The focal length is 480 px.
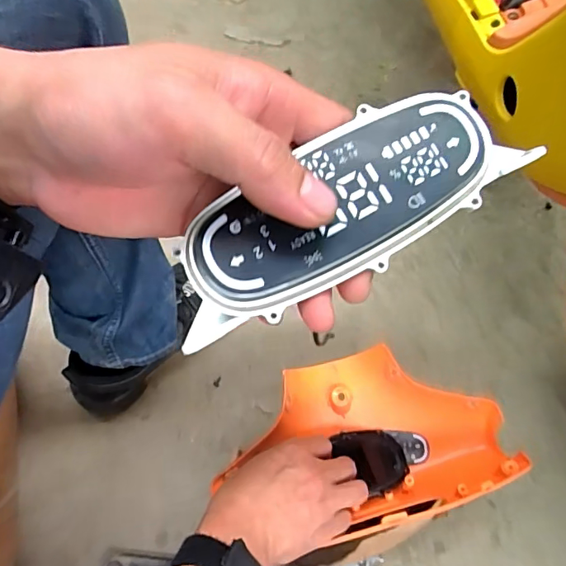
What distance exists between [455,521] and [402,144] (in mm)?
545

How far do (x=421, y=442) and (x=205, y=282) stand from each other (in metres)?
0.43

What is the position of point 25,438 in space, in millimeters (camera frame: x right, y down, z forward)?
(-322, 194, 601)

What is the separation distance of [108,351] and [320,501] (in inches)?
10.15

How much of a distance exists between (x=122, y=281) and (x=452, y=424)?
37.0 centimetres

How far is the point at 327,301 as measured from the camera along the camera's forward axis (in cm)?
18.4

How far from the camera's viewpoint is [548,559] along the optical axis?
56.8 centimetres

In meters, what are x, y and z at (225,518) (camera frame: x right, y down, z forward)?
(-0.041, 0.169, 0.345)

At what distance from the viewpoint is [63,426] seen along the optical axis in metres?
0.60

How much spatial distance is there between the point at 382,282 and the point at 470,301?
0.440 feet

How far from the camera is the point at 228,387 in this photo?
24.90 inches

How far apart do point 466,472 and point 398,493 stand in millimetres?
74

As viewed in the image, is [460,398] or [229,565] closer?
[229,565]

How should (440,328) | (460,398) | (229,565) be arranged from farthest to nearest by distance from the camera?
(440,328) → (460,398) → (229,565)

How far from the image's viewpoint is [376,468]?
498 mm

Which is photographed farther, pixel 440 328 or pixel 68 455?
pixel 440 328

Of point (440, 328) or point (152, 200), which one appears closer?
point (152, 200)

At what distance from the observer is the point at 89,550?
561 mm

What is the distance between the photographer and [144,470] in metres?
0.59

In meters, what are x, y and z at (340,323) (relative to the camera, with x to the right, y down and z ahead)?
(0.078, 0.054, 0.651)

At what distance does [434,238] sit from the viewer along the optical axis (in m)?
0.67

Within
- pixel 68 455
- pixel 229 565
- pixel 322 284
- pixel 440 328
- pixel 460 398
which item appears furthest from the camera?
pixel 440 328

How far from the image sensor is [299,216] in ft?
0.53
